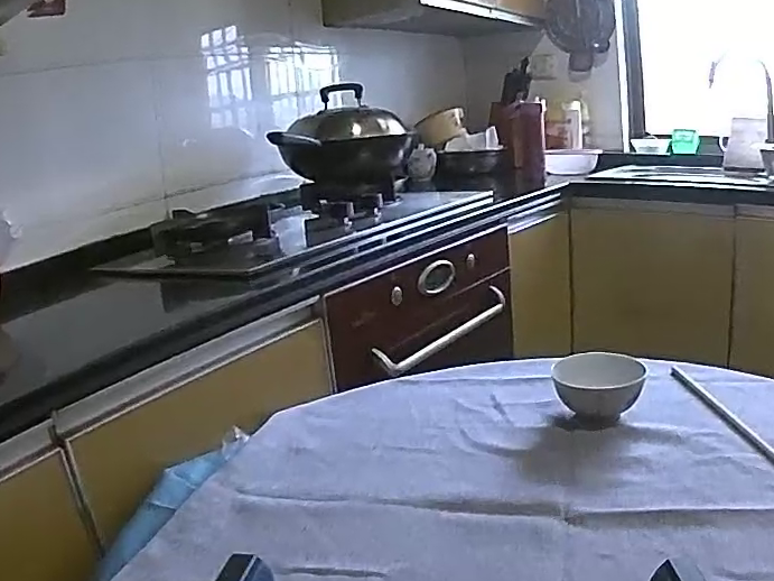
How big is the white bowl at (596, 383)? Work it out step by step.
True size ≈ 9.9 cm
Opposite edges: (555, 386), (642, 386)
Size in pixels = 642 - 555 = 87 px
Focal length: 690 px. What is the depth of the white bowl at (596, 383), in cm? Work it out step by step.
Depth = focal length × true size / size in pixels = 690 × 9.9 / 87 = 78.5 cm
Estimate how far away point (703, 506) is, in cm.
61.8
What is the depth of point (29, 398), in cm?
56.2
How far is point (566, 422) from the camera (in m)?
0.809
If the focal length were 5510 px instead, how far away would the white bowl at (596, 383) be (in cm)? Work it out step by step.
Depth = focal length × true size / size in pixels = 5510 × 9.9 / 87 = 627.0 cm
